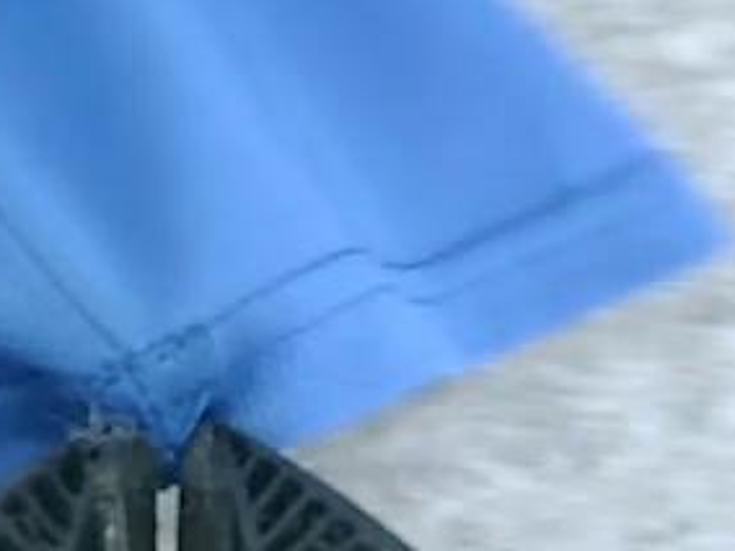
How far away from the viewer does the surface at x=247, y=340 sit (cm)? 13.7
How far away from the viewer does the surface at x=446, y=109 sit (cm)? 14.8
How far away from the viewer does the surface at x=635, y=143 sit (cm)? 15.7
